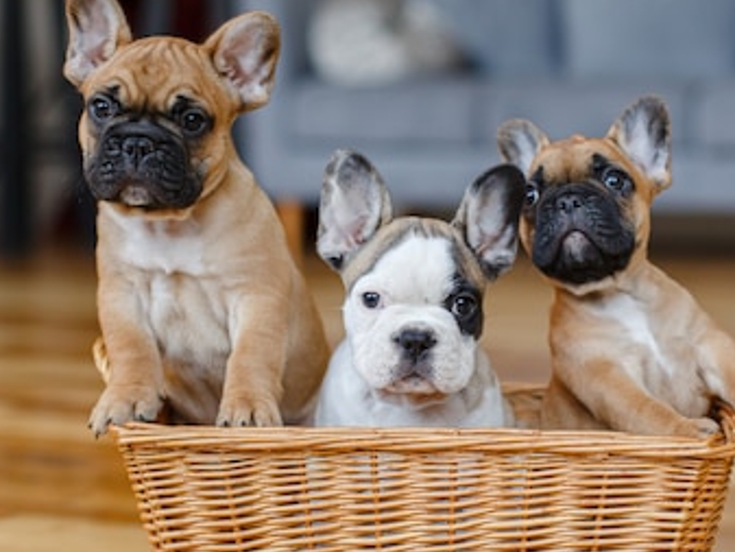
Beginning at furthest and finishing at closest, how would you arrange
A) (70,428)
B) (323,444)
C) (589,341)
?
(70,428) → (589,341) → (323,444)

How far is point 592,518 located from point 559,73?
4.14 meters

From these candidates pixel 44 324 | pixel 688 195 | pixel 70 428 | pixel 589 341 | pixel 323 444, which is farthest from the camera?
pixel 688 195

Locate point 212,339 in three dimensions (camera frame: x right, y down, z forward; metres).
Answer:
(-0.15, 0.06, 1.69)

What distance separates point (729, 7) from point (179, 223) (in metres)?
3.90

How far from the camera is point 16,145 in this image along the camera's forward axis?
5.40 m

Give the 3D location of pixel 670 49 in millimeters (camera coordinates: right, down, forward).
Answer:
(945, -707, 5263)

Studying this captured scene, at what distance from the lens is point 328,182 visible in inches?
61.2

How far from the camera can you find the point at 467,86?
15.9 ft

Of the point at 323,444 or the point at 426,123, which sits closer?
the point at 323,444

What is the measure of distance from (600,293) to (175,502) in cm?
48

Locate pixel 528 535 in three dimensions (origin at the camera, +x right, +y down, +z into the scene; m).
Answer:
(0.13, 0.22, 1.40)

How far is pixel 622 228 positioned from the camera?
156 cm

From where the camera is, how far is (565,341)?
165 cm

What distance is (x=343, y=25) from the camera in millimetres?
4942

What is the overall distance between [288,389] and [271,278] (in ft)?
0.52

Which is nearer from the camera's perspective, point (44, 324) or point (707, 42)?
point (44, 324)

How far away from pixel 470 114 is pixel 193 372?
3.19m

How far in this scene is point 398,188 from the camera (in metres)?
4.93

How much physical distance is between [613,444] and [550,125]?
3.43 m

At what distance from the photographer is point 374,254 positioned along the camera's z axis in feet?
5.03

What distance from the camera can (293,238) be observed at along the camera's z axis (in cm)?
493

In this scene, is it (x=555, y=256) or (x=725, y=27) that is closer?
(x=555, y=256)
